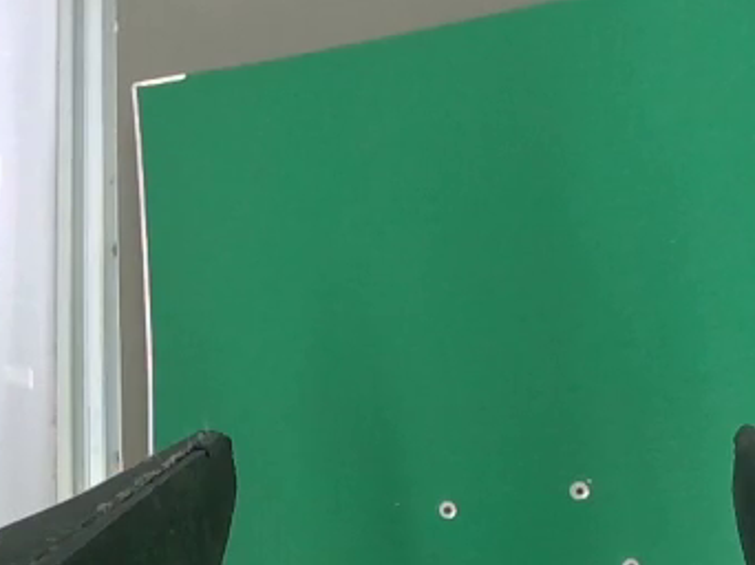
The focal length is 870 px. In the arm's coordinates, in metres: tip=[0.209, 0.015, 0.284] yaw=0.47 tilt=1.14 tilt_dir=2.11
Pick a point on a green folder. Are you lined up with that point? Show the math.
Green folder: pixel (488, 270)
Going straight down, the gripper lands at: (561, 516)
Offset right in the image: about -0.029 m
Offset up in the image: about 0.103 m
Image right, in the arm's axes = (cos(yaw), sin(yaw)) = (cos(0.47), sin(0.47)) = (0.892, 0.453)
Image up, in the arm's axes = (-sin(yaw), cos(yaw)) = (-0.453, 0.892)
Move = offset right * image right + offset up * image up = -0.029 * (0.892, 0.453) + 0.103 * (-0.453, 0.892) = (-0.073, 0.079) m
New position = tip + move = (0.209, 0.015) + (-0.073, 0.079) = (0.136, 0.094) m
Length of the move = sqrt((-0.073)^2 + 0.079^2) = 0.108 m
Lined up (within 0.02 m)? 0.108 >= 0.02, so no
